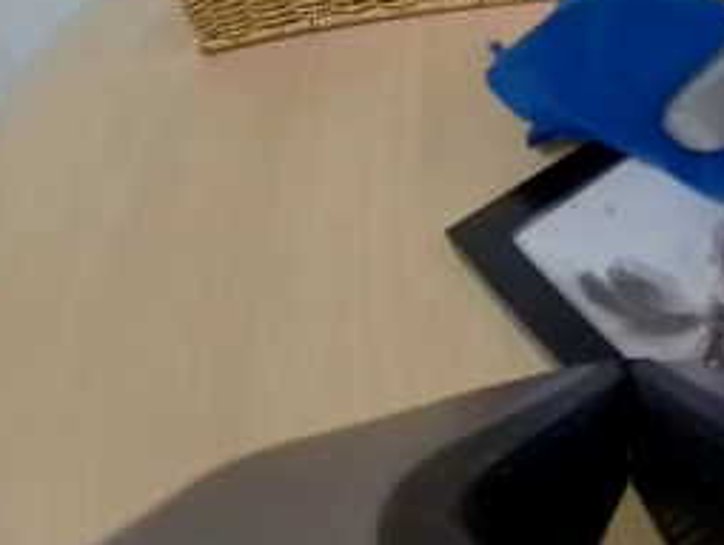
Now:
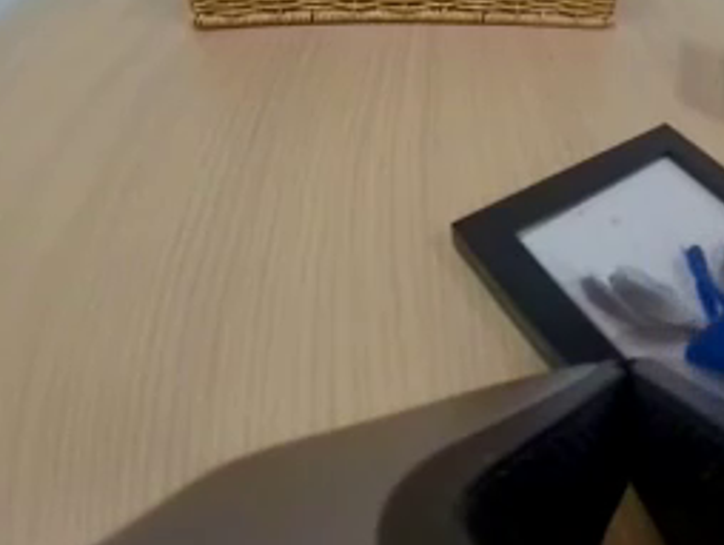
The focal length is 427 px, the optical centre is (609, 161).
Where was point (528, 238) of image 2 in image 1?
[522, 237]
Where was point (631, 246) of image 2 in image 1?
[628, 235]
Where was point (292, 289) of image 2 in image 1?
[308, 305]
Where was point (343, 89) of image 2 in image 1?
[345, 97]
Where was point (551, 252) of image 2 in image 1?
[546, 250]
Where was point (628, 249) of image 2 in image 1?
[625, 239]
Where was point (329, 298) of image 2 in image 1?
[342, 310]
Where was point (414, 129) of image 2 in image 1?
[415, 131]
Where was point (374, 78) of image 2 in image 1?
[375, 81]
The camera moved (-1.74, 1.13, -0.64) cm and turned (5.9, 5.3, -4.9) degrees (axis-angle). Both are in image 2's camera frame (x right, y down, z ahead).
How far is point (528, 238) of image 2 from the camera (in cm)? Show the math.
In image 1: (522, 237)
Lens distortion: small
With the camera's turn undone = (522, 237) rotated by (-5.9, -5.3, 4.9) degrees = (469, 276)
Shift in x = 469 - 528 = -59 px
Pixels from centre = 469 - 609 = -140 px
Depth = (focal length × move right - pixels from centre × move ahead) / shift = (427 × (-1.74) - (-140) × (-0.64)) / (-59) = (-742.98 - 89.6) / (-59) = -832.58 / (-59) = 14.1 cm
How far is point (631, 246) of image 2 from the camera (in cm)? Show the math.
In image 1: (628, 235)
Lens distortion: small
With the camera's turn undone = (628, 235) rotated by (-5.9, -5.3, 4.9) degrees = (580, 281)
Shift in x = 580 - 631 = -51 px
Pixels from centre = 580 - 609 = -29 px
Depth = (focal length × move right - pixels from centre × move ahead) / shift = (427 × (-1.74) - (-29) × (-0.64)) / (-51) = (-742.98 - 18.56) / (-51) = -761.54 / (-51) = 14.9 cm
